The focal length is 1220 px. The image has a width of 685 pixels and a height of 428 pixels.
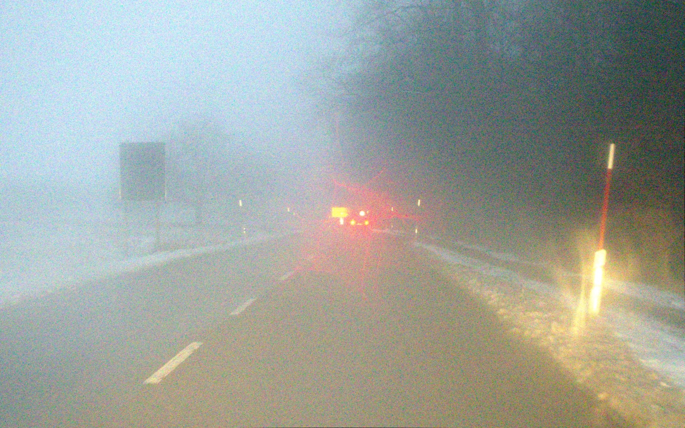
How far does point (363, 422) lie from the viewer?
28.3ft

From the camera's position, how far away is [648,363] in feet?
35.2

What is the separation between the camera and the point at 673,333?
14.9 meters

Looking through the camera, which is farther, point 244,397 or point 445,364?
point 445,364

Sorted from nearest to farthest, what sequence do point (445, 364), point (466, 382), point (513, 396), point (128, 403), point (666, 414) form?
1. point (666, 414)
2. point (128, 403)
3. point (513, 396)
4. point (466, 382)
5. point (445, 364)

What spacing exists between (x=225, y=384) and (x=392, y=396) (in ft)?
4.90

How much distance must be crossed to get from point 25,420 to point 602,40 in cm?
1951

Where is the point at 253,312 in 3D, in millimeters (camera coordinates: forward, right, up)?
(16505, -1177, -1374)

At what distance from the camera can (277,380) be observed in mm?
10186

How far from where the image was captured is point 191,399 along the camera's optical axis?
9307 millimetres

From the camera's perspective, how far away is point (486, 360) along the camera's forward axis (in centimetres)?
1208

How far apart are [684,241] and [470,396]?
1829 centimetres

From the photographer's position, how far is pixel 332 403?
9.25 meters

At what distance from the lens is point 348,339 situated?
13.8 m

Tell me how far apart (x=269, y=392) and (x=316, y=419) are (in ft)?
4.29

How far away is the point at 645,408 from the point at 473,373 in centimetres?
257

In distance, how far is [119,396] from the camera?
30.5ft

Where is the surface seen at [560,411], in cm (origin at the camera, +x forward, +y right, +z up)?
(911, 164, -149)

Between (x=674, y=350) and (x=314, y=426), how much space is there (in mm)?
5407

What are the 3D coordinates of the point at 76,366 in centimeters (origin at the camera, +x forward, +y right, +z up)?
(1107, -239, -141)

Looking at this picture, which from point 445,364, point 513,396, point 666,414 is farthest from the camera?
point 445,364

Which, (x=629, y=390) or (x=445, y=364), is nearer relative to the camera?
(x=629, y=390)

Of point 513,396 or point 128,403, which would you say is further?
point 513,396
